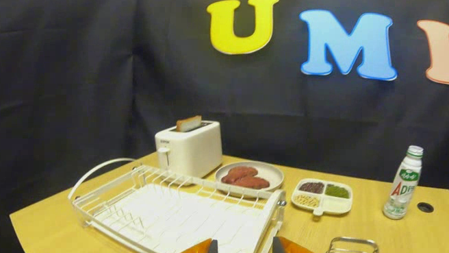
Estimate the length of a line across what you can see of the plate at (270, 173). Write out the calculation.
Actual span ≈ 21.0 cm
Edge pixels: (214, 174), (283, 177)
Apparent span = sqrt((283 - 214)^2 + (177 - 174)^2) = 69 px
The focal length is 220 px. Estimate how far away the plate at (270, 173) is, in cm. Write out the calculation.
Depth = focal length * actual span / apparent span = 220 * 21.0 / 69 = 67.0 cm
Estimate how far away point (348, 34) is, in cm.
62.8
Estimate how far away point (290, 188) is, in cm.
62.7
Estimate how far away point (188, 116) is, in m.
0.971
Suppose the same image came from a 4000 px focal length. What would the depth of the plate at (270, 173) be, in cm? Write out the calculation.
Depth = focal length * actual span / apparent span = 4000 * 21.0 / 69 = 1217.4 cm
